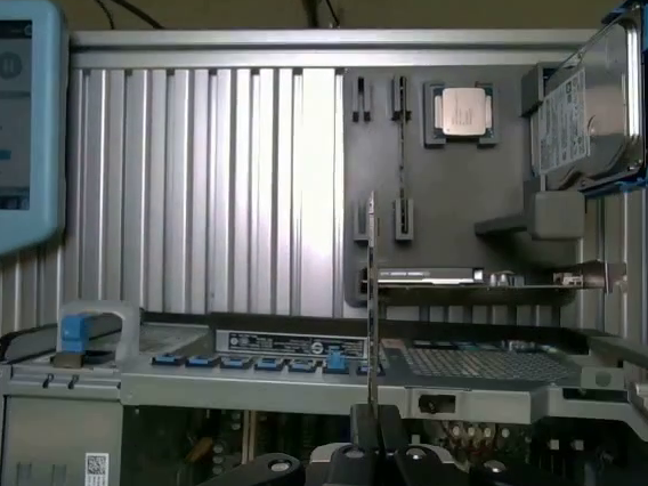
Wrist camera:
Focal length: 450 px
The z-distance from the camera to the spot at pixel (242, 24) is 50 inches.
The distance from the spot at pixel (420, 59) to the spot at pixel (242, 24) is 40 inches.
The distance from the spot at pixel (478, 275) to the spot at pixel (251, 164) is 9 inches.
The distance from the camera to the spot at pixel (478, 275) is 13 inches.
A straight line from the spot at pixel (113, 211) to the spot at pixel (576, 188) would be 15 inches long.
The range from the camera to the spot at pixel (251, 164) is 16 inches.
